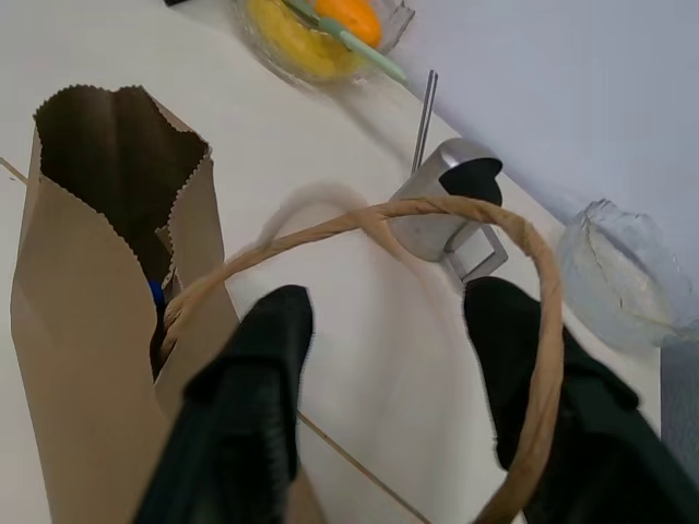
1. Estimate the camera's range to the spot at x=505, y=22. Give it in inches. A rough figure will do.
19
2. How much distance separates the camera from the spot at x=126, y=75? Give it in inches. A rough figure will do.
14
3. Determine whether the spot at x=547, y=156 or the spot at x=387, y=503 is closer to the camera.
spot at x=387, y=503
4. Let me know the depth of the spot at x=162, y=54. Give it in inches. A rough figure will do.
15
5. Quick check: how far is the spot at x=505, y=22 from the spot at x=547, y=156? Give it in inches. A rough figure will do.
7
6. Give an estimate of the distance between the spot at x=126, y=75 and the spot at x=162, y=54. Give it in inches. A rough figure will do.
2
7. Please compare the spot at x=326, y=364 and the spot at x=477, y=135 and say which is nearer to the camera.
spot at x=326, y=364
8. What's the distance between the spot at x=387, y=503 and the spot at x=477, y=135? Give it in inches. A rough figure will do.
19
